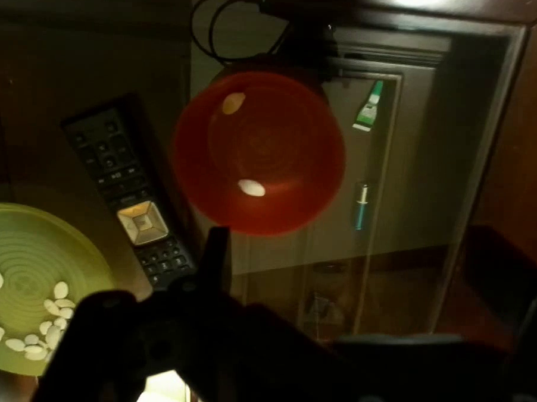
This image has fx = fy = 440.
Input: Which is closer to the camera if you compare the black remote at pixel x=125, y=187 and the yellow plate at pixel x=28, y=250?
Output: black remote
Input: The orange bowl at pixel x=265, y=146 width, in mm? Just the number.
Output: 120
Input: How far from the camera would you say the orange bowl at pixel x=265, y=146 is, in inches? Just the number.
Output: 13.3
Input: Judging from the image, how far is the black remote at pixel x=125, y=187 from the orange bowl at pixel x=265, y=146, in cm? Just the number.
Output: 11.2
